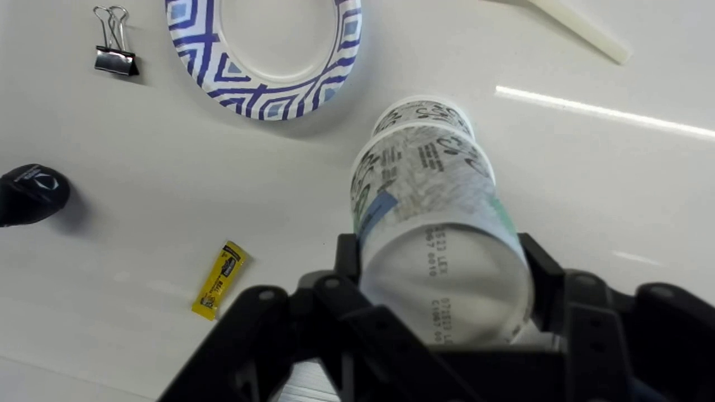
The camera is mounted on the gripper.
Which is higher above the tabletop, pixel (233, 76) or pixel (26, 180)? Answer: Pixel (26, 180)
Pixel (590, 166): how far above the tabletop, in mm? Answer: 0 mm
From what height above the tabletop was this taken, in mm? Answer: 349 mm
